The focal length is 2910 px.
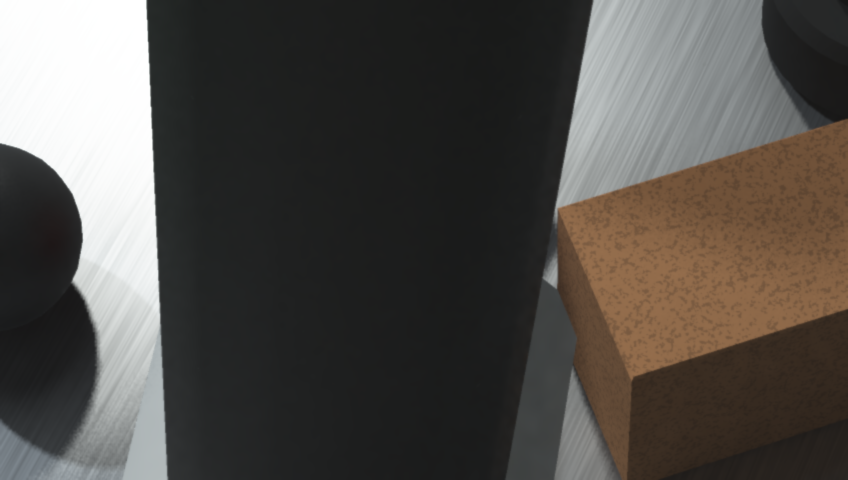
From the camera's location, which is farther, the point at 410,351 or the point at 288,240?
the point at 410,351

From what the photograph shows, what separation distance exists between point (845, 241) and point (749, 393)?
51 mm

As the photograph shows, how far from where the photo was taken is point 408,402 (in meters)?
0.584

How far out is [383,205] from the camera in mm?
513

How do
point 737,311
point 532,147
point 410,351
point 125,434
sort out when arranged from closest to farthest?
point 532,147 → point 410,351 → point 737,311 → point 125,434

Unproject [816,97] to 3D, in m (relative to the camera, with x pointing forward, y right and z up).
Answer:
(0.912, 0.123, 0.045)

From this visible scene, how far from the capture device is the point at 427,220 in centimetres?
52.3

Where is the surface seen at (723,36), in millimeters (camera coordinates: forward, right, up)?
(935, 96, 65)

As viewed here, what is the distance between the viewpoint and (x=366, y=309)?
0.545 metres

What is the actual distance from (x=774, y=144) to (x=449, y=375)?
27.5cm

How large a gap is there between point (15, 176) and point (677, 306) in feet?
0.653

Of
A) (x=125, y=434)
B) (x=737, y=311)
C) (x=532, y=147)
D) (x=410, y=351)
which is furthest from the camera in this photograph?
(x=125, y=434)

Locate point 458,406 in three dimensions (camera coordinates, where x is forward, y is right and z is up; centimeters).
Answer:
(59.7, 0.7, -3.4)

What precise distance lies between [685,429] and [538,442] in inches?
5.32

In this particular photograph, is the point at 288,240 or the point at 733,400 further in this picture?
the point at 733,400

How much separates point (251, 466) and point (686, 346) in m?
0.214

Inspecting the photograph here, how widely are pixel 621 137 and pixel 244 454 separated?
32.8cm

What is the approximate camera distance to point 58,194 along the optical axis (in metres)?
0.861

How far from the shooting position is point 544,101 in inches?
20.18

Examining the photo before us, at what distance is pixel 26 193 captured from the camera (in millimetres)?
851

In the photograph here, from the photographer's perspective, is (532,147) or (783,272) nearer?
(532,147)

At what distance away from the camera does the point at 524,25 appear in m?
0.482

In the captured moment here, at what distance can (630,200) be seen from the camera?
824 millimetres
